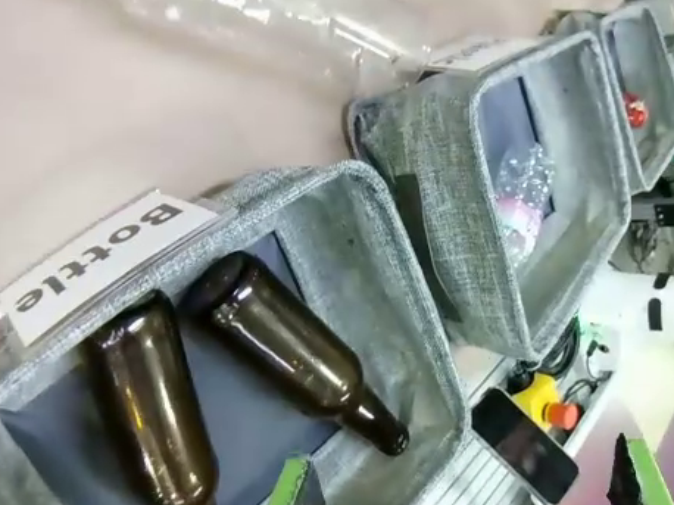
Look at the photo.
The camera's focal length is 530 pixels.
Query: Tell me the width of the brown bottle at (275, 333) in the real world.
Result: ~0.047m.
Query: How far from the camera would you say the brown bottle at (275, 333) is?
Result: ~0.305m.
